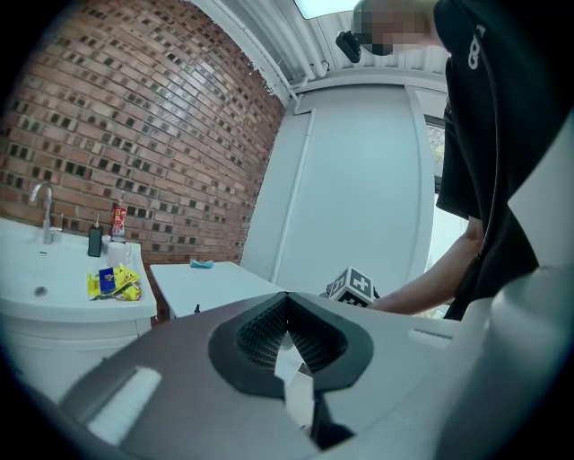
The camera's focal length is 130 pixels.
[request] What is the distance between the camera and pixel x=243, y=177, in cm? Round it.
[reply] 108 centimeters.
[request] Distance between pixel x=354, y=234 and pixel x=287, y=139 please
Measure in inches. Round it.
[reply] 44 inches.
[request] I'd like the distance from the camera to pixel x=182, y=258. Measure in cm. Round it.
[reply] 77 centimeters.
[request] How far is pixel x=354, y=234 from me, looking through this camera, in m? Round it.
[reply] 0.86 meters.
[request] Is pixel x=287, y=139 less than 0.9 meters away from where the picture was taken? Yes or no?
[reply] No.
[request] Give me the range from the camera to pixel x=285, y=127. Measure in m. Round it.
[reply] 1.27 meters.
